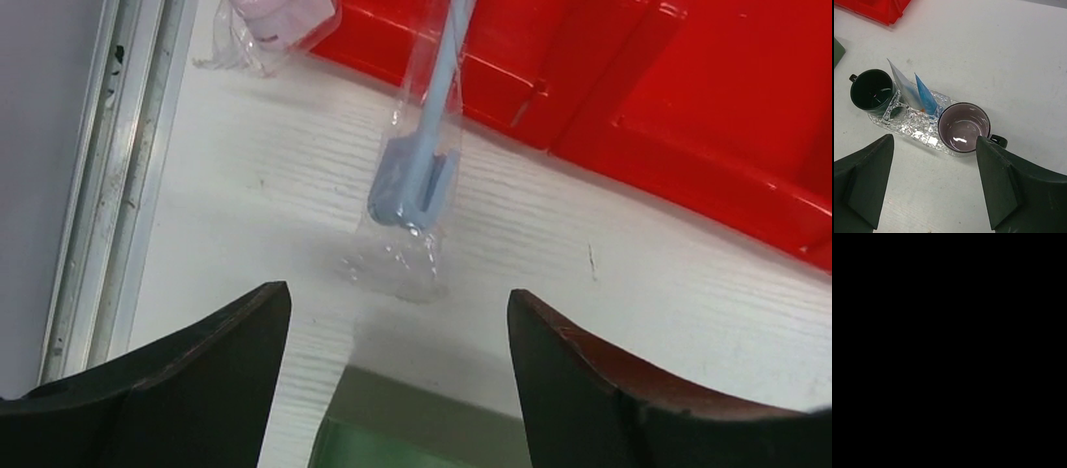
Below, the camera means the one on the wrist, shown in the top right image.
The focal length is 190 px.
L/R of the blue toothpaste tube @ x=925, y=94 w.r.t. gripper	Left.
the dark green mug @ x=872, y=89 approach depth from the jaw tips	24.7 centimeters.
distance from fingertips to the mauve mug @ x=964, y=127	26.0 centimeters.
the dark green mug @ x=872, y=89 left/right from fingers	14.7 centimeters left.
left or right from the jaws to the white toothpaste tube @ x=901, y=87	Left.
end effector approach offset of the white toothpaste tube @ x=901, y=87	14.6 centimeters.
